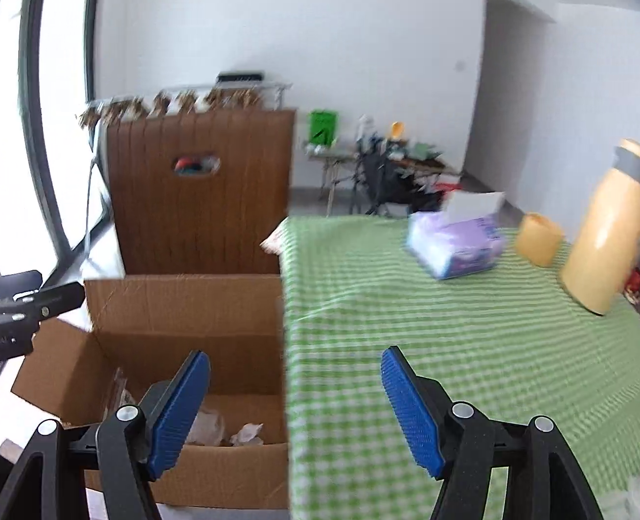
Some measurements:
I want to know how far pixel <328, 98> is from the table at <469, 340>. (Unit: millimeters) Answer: about 2255 mm
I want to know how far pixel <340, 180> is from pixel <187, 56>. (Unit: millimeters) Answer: about 1571 mm
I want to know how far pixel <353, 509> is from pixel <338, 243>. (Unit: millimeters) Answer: about 356 mm
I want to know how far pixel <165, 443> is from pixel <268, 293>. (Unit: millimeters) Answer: about 323 mm
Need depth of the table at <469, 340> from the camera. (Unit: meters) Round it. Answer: about 0.31 m
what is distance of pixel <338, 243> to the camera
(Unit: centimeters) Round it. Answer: about 45 cm
